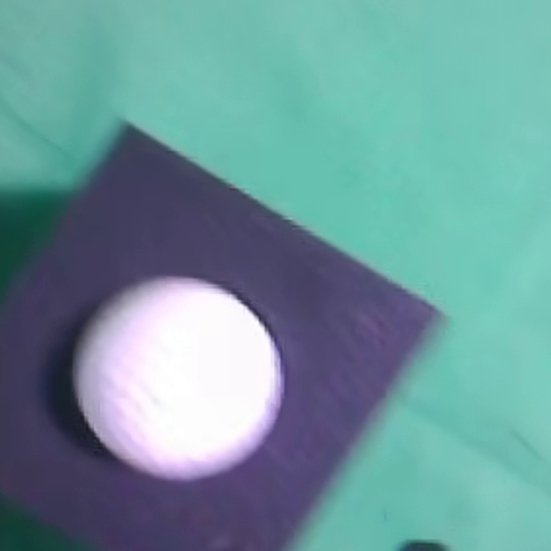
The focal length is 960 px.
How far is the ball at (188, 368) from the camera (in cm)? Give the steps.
Actual span ≈ 4.2 cm
Edges: (108, 449), (248, 309)
Apparent span = √((248 − 108)² + (449 − 309)²) = 198 px
Depth = focal length × actual span ÷ apparent span = 960 × 4.2 ÷ 198 = 20.4 cm
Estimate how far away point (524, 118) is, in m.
0.30
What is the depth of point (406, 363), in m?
0.21
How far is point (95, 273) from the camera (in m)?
0.21
